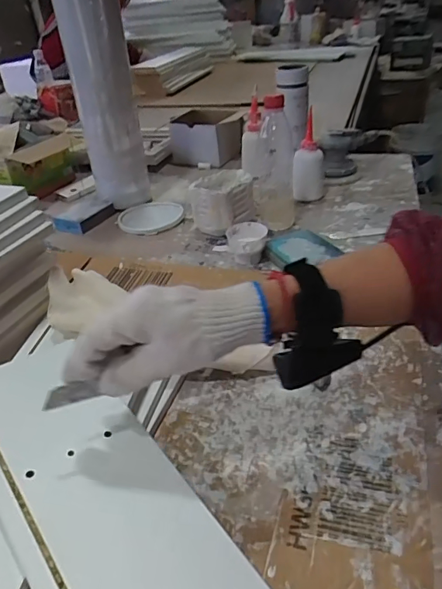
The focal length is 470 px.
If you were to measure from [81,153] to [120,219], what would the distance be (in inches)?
12.09

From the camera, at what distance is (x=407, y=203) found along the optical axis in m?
0.884

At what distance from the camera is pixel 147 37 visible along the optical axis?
2.446 metres

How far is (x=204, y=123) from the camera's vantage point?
109.2cm

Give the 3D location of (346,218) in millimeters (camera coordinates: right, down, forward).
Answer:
(228, -139, 855)

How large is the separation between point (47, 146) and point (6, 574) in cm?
91.3

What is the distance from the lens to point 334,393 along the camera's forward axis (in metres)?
0.494

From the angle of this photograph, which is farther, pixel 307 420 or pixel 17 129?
pixel 17 129

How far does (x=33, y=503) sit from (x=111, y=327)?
140 millimetres

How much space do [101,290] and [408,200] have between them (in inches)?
24.53

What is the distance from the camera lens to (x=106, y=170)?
892 millimetres

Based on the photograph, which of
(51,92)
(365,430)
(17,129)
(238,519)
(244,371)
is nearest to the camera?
(238,519)

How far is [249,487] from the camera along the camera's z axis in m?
0.415

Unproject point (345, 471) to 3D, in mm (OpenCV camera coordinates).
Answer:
(111, 158, 418)

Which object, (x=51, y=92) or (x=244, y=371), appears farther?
(x=51, y=92)

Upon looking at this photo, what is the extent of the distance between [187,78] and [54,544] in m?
2.027

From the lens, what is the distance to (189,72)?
2090mm

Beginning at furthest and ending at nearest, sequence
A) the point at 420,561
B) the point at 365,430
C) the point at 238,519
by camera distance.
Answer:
1. the point at 365,430
2. the point at 238,519
3. the point at 420,561

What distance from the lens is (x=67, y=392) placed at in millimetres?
344

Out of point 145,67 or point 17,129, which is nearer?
point 17,129

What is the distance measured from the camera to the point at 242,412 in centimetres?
48.6

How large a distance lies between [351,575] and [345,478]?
81 millimetres

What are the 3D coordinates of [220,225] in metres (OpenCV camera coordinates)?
(-0.002, -0.120, 0.817)
